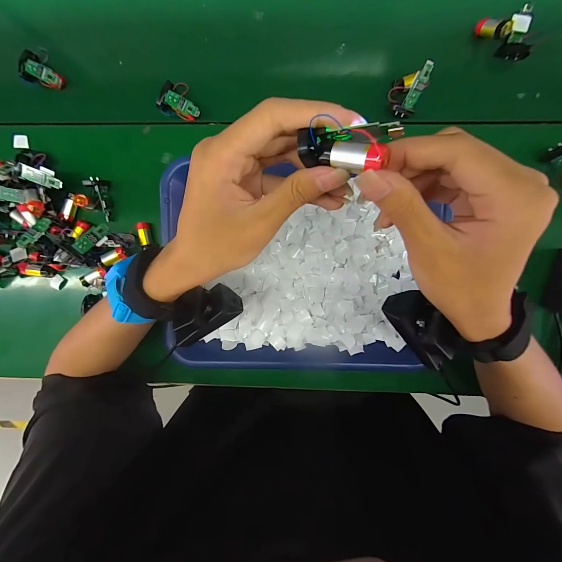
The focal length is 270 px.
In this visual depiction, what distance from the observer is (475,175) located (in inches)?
5.00

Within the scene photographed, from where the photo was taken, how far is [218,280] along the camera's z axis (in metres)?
0.347

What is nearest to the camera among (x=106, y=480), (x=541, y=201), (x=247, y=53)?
(x=541, y=201)

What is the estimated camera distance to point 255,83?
2.307 ft

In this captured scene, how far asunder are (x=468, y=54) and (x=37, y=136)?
1.882ft

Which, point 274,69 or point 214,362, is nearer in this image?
point 214,362

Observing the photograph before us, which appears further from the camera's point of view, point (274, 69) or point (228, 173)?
point (274, 69)

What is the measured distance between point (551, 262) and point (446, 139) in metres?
0.339

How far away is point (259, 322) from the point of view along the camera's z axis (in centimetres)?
34.4

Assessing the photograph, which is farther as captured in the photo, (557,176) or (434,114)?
(434,114)

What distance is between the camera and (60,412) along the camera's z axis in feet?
0.815

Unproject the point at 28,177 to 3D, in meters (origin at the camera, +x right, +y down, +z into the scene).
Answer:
(-0.292, -0.120, 0.314)

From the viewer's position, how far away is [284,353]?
338mm

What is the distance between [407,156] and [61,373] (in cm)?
35.1

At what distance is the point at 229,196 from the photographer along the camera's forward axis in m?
0.153

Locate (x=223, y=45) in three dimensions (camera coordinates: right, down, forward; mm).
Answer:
(-131, -541, 624)

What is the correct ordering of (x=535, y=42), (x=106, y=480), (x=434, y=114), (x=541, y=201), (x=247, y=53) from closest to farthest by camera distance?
(x=541, y=201)
(x=106, y=480)
(x=535, y=42)
(x=434, y=114)
(x=247, y=53)

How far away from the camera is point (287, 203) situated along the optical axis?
163 mm

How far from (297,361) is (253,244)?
20.6 centimetres

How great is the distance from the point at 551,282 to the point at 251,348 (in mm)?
382

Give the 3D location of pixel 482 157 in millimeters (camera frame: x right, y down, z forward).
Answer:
(93, -57, 125)

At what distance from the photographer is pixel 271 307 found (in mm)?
343

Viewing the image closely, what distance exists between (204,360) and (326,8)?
800mm
